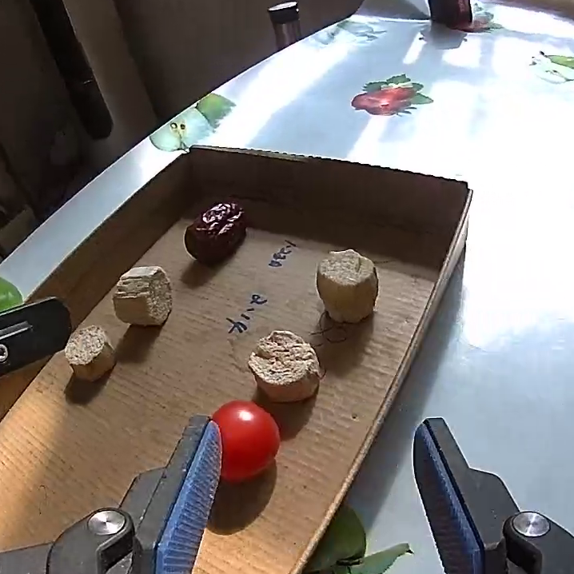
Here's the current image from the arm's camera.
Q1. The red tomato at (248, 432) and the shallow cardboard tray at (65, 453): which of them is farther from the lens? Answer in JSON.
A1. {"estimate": "shallow cardboard tray"}

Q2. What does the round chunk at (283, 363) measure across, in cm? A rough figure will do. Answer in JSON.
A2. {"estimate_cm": 3}

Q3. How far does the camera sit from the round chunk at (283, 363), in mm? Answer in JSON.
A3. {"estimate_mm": 204}

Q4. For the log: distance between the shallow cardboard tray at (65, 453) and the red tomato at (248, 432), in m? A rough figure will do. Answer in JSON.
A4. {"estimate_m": 0.11}

